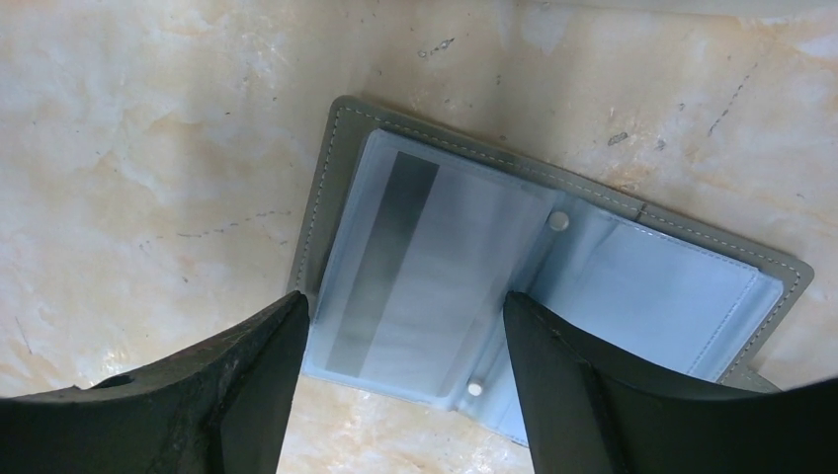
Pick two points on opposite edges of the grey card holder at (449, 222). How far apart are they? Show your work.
Actual size ≈ 17.6 cm
Edge pixels: (303, 226), (765, 380)
Size in pixels = √((765 - 303)² + (380 - 226)²) = 487 px
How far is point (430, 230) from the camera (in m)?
0.142
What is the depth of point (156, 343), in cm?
18.7
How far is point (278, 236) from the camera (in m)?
0.160
